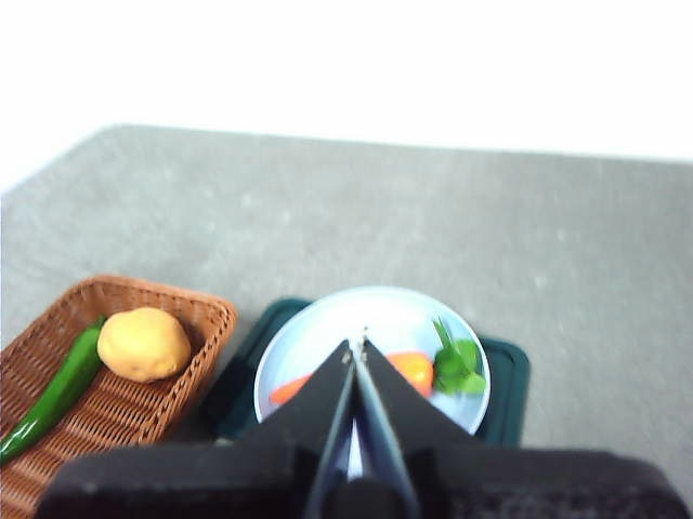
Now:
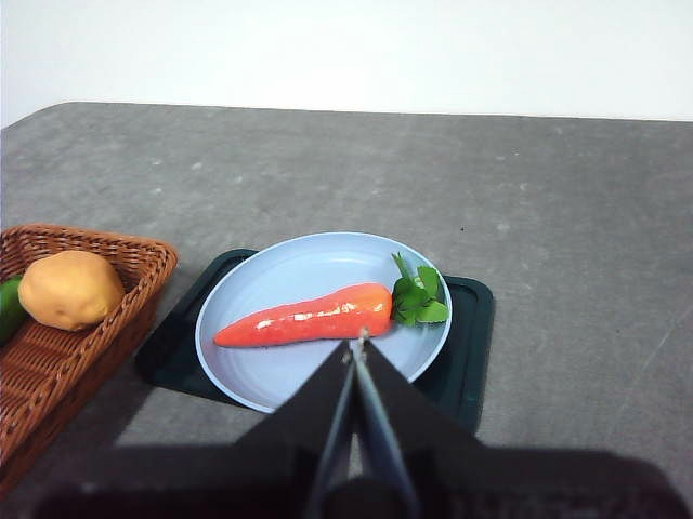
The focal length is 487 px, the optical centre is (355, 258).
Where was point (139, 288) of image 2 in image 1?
[205, 350]
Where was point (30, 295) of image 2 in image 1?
[109, 352]
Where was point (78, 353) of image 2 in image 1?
[156, 414]
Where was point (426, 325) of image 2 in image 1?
[464, 395]
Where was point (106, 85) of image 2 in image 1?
[158, 109]
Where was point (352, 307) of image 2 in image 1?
hidden
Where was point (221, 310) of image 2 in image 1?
[276, 367]
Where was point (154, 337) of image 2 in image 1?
[215, 388]
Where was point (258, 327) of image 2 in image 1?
hidden
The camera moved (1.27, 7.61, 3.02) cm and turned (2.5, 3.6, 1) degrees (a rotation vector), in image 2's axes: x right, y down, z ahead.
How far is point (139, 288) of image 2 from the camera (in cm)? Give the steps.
In image 1: (205, 350)
Lens distortion: small
With the camera's turn undone = (205, 350) rotated by (-2.5, -3.6, -1) degrees = (171, 377)
Parallax in y = 377 - 288 = 89 px
Pixels from centre = 377 - 258 = 119 px
Depth = (focal length * move down - pixels from centre * move ahead) / parallax = (487 * 7.61 - 119 * 3.02) / 89 = (3706.07 - 359.38) / 89 = 3346.69 / 89 = 37.6 cm
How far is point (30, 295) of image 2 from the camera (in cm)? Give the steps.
In image 1: (109, 352)
Lens distortion: small
With the camera's turn undone = (109, 352) rotated by (-2.5, -3.6, -1) degrees = (69, 383)
Parallax in y = 383 - 295 = 88 px
Pixels from centre = 383 - 258 = 125 px
Depth = (focal length * move down - pixels from centre * move ahead) / parallax = (487 * 7.61 - 125 * 3.02) / 88 = (3706.07 - 377.5) / 88 = 3328.57 / 88 = 37.8 cm
